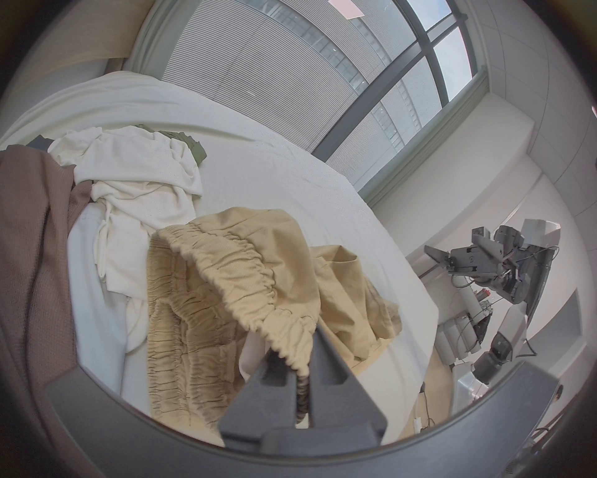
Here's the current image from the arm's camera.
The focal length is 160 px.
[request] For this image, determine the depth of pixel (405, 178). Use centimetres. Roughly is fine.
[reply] 169 cm
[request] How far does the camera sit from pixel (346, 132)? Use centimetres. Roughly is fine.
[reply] 119 cm
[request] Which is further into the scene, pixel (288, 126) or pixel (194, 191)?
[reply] pixel (288, 126)
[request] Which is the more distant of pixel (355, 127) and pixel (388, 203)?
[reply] pixel (388, 203)
